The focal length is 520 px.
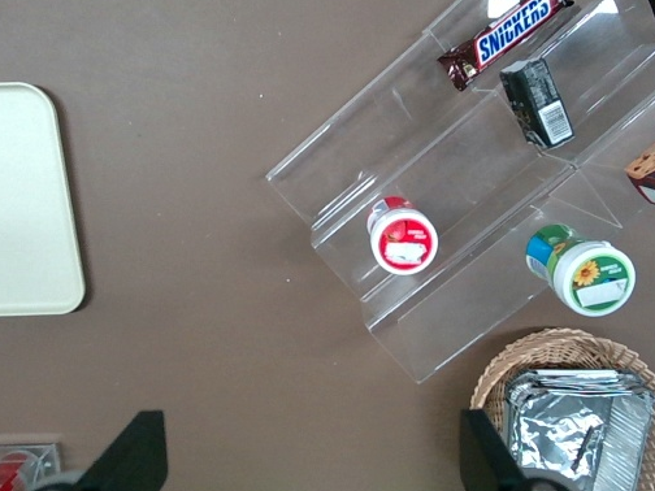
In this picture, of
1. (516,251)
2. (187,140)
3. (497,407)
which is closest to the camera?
(516,251)

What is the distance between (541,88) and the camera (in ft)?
1.33

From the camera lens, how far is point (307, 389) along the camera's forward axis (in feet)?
2.13

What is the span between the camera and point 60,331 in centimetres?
63.5

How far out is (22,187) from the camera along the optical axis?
0.58 m

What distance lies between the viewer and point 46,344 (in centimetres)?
64.1

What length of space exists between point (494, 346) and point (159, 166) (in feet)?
1.48

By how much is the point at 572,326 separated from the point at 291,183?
385 millimetres

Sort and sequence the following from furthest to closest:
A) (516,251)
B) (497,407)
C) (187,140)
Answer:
1. (497,407)
2. (187,140)
3. (516,251)

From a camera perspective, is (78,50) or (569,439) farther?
(569,439)

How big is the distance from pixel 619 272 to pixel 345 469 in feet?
1.54

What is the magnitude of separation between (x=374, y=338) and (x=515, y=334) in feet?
0.58

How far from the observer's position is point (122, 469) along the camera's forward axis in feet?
0.39

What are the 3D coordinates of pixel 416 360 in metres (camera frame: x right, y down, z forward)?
(0.096, 0.124, 0.552)

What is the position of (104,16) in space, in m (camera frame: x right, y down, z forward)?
(-0.226, -0.233, 0.533)

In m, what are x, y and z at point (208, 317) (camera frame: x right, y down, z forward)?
(-0.142, 0.086, 0.624)

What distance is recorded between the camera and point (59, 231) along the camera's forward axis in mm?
596

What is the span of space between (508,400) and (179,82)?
512 millimetres

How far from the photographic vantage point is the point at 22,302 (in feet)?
2.03

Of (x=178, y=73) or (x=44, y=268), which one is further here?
(x=44, y=268)

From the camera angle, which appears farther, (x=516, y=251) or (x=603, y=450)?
(x=603, y=450)

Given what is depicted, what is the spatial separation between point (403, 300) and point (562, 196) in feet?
0.65

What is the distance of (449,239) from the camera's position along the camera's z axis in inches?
23.03
